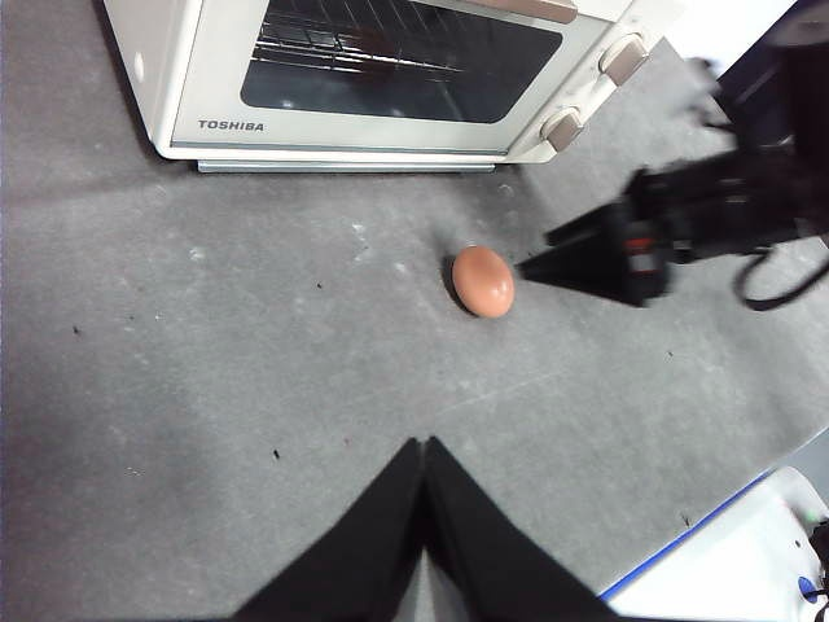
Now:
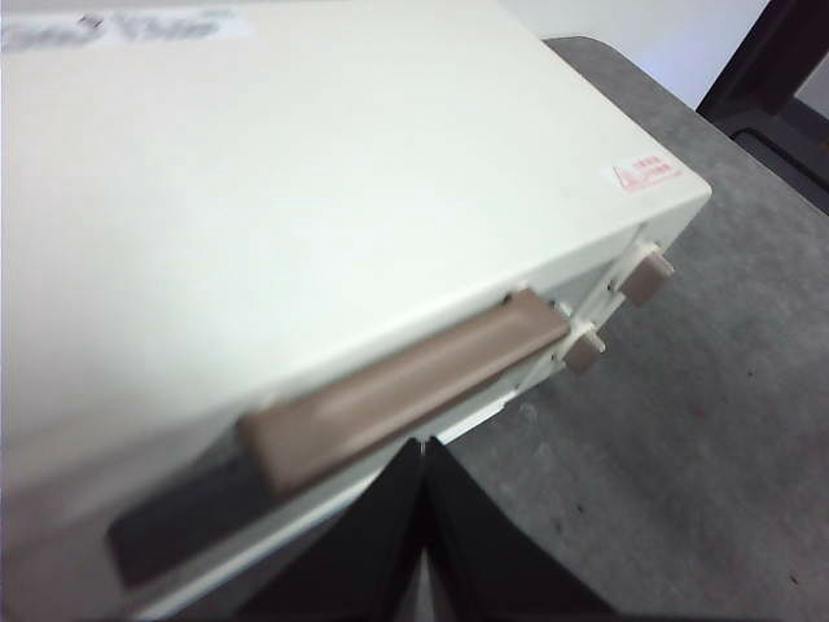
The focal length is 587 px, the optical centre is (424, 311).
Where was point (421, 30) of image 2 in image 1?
out of view
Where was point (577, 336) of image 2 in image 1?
[562, 115]
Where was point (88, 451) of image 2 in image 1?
out of view
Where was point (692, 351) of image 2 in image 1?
hidden
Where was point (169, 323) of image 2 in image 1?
out of view
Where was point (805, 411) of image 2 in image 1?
[711, 274]
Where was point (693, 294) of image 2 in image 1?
hidden
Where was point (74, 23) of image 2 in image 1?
out of view
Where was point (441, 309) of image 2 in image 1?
out of view
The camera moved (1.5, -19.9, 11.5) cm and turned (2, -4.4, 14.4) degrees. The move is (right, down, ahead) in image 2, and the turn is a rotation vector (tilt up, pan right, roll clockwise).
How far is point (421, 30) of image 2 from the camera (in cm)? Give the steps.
In image 1: out of view, so can't triangulate
Depth by eye ≈ 34.7 cm
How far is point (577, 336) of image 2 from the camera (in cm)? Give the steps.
In image 1: (562, 115)
Lens distortion: small
Without the rotation = (562, 115) rotated by (-2, 4.4, -14.4) degrees = (557, 100)
Parallax in y = 100 - 336 = -236 px
Pixels from centre = 100 - 311 = -211 px
Depth = (focal length * move down - pixels from centre * move ahead) / parallax = (587 * (-19.9) - (-211) * 11.5) / (-236) = (-11681.3 - (-2426.5)) / (-236) = -9254.8 / (-236) = 39.2 cm
